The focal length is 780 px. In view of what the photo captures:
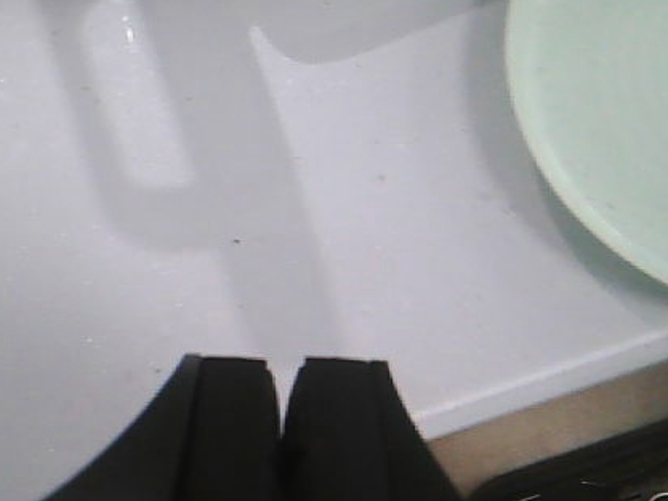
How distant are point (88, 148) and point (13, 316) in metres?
0.075

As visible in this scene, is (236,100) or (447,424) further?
(236,100)

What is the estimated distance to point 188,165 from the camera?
316 mm

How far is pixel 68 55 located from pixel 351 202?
0.139m

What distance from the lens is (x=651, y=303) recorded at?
0.947 feet

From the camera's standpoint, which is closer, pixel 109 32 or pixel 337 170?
pixel 337 170

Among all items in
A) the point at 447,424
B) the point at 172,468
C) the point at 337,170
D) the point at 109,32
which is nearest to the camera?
the point at 172,468

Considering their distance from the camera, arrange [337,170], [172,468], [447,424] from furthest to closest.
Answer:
[337,170] > [447,424] > [172,468]

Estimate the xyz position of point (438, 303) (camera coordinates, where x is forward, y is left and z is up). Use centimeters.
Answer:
(29.6, -3.9, -2.0)

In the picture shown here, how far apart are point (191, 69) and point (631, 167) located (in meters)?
0.176

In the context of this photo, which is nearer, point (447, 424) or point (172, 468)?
point (172, 468)

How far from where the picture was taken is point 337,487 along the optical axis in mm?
85

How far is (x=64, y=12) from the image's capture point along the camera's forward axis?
1.099 feet

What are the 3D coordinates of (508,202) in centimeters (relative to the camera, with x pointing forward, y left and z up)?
(30.0, -6.5, 1.8)

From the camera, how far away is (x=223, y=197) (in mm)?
312

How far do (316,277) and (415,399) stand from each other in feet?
0.191

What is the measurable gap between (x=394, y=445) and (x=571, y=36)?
249 millimetres

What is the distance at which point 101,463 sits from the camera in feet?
0.275

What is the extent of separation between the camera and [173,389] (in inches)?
4.01

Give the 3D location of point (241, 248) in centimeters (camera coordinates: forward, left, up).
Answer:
(30.7, 3.7, 0.1)

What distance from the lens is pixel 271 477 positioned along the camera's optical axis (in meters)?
0.088

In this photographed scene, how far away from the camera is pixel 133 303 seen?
12.07 inches

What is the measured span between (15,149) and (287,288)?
13.1cm
